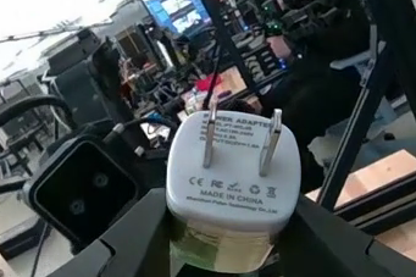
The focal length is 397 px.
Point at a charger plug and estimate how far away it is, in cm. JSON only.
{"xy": [232, 173], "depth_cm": 8.9}
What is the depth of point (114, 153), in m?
0.21
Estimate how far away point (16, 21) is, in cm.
364.7
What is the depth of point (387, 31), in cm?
42.8
